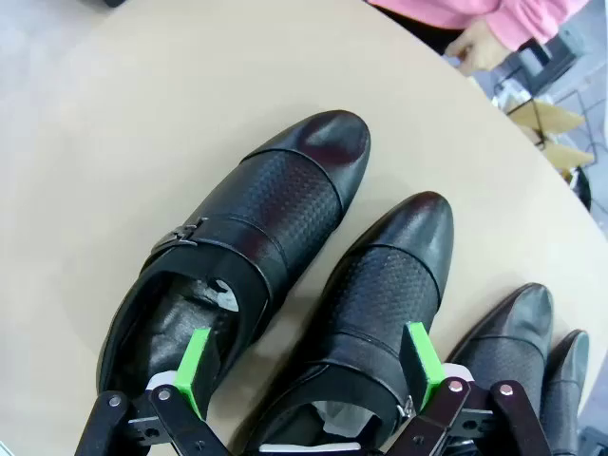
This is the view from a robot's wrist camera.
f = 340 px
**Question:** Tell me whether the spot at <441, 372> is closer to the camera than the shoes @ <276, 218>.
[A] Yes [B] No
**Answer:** A

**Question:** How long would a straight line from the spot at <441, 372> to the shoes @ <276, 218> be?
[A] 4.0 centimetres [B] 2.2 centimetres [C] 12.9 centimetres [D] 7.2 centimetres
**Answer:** C

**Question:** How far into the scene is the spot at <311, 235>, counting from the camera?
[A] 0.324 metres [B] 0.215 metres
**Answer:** B

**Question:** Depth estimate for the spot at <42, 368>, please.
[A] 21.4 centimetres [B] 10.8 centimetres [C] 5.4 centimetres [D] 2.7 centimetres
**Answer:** A

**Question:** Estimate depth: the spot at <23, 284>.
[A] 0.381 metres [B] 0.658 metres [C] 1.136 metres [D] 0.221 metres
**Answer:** D

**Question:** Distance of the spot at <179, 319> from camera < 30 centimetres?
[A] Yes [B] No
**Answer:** A

